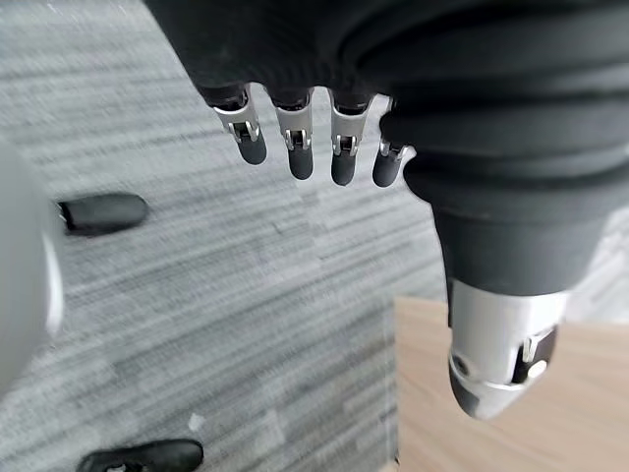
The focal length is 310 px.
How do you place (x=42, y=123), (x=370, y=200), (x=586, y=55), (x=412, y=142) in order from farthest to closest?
(x=370, y=200), (x=42, y=123), (x=412, y=142), (x=586, y=55)

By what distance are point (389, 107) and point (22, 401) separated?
0.634 m

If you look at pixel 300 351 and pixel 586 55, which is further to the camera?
pixel 300 351

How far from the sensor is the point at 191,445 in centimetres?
53.8

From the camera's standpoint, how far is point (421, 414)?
0.633 m

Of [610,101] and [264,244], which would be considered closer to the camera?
[610,101]

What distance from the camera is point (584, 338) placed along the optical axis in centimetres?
37.9

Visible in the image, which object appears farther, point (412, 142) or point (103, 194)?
point (103, 194)

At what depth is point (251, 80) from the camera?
79mm

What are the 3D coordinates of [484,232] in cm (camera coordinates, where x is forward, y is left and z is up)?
(6.0, -3.2, 0.4)

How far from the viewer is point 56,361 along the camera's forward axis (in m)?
0.461

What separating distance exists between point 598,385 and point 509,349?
1.425ft

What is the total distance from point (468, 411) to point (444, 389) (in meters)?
0.560

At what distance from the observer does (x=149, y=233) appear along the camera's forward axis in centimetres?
52.4

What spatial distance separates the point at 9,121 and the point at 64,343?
0.338m

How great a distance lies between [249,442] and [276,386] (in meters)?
0.108

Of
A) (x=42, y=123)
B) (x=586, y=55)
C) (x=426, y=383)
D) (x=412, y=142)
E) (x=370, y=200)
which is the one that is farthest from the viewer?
(x=370, y=200)

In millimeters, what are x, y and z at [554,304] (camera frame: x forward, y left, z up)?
(63, -48, -11)

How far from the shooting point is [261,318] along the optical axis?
60.1 centimetres

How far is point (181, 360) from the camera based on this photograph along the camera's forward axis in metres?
0.537

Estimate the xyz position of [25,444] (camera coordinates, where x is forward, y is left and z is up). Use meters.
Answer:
(0.439, 0.433, -0.280)

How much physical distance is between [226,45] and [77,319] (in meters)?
0.561

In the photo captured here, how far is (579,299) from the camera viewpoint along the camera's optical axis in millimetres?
1111
